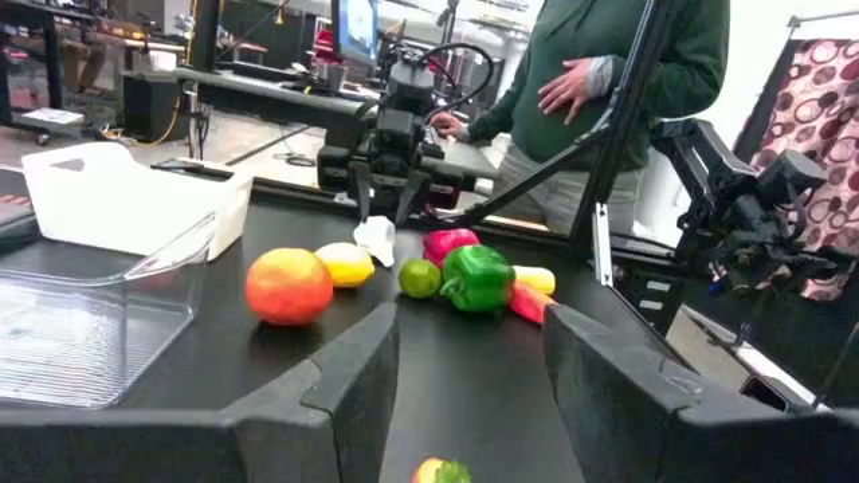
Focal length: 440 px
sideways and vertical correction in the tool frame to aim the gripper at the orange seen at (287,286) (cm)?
left by 13.5 and down by 10.3
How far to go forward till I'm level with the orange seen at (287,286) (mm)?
239
